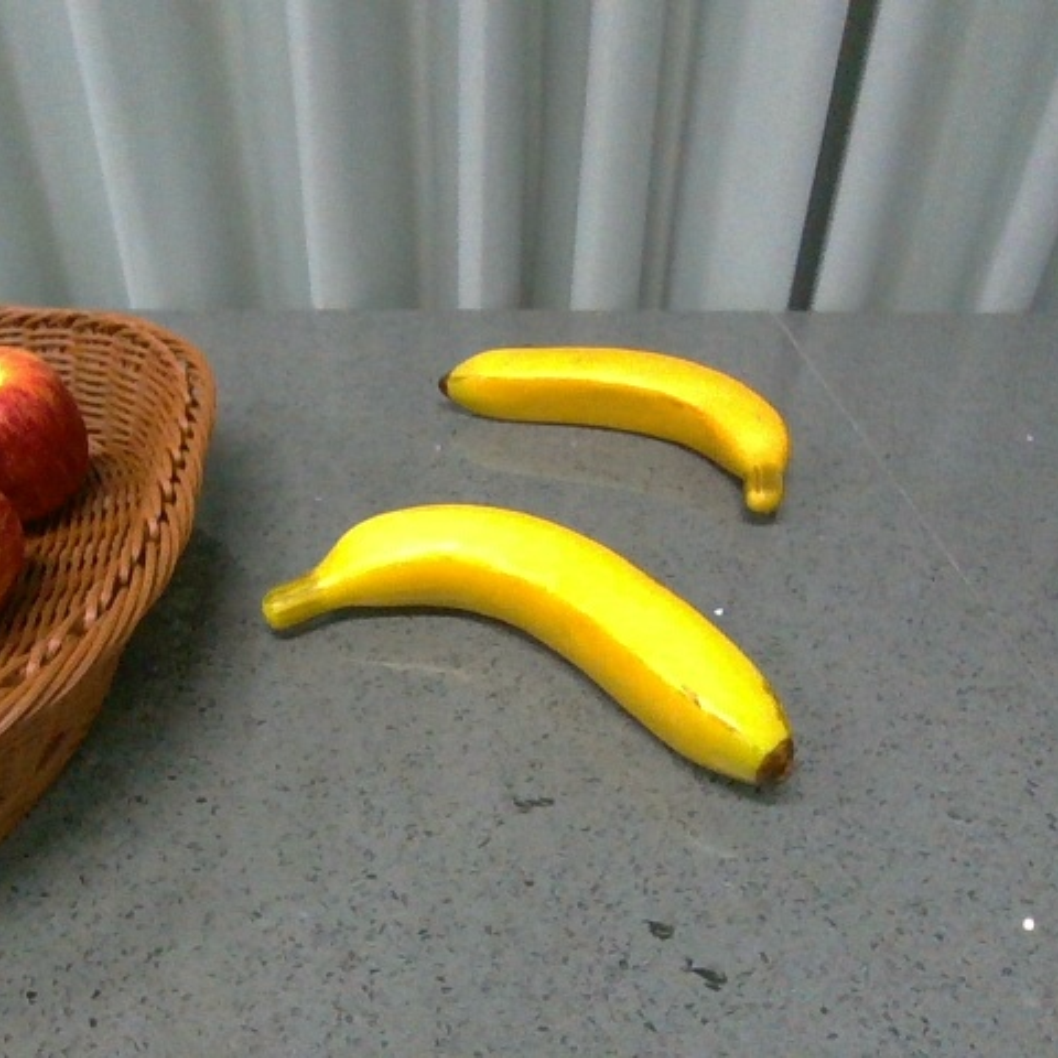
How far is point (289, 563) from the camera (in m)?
0.38
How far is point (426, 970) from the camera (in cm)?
22.9
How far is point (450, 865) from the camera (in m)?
0.25
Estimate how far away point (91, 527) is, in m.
0.38
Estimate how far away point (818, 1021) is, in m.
0.22
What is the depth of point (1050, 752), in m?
0.29
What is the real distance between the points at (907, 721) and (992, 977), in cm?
9.1
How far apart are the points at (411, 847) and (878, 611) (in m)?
0.22
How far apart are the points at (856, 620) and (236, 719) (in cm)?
24.4
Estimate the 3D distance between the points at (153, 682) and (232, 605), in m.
0.05
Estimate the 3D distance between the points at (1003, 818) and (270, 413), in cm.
39.2
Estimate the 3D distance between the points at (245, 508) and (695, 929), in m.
0.27
